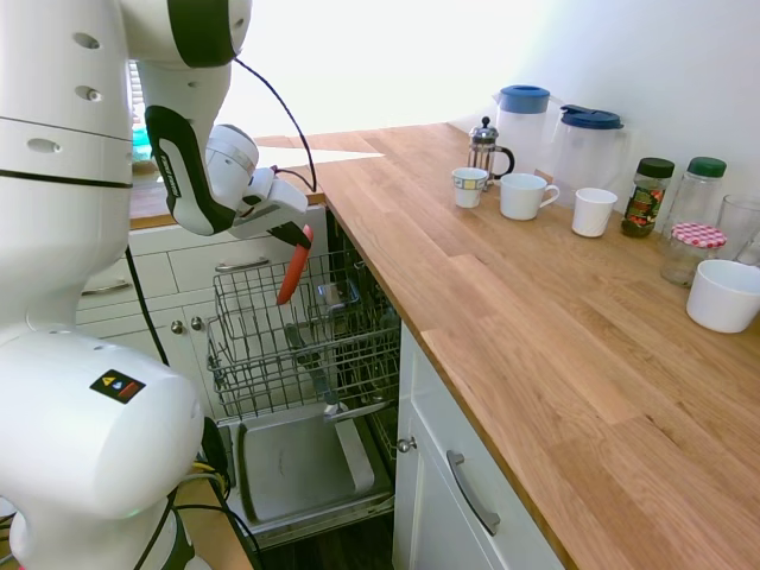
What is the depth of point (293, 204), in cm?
83.4
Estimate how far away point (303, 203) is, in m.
0.853
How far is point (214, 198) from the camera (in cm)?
66.2
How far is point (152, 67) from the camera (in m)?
0.484
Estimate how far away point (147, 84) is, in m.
0.509
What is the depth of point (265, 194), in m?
0.799
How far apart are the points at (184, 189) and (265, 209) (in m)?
0.241
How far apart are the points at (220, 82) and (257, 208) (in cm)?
32.3
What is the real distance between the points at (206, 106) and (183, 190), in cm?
13.9
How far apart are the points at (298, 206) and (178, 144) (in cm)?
31.1
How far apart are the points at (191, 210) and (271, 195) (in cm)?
18.0
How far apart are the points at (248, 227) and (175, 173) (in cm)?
32.1
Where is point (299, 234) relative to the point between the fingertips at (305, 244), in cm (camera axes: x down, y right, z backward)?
-1.7, -0.8, 2.9
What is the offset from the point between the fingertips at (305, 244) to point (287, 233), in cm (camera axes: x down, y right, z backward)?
-1.7, -2.8, 5.2
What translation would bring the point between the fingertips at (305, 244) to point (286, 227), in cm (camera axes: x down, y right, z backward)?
-2.7, -2.7, 6.8
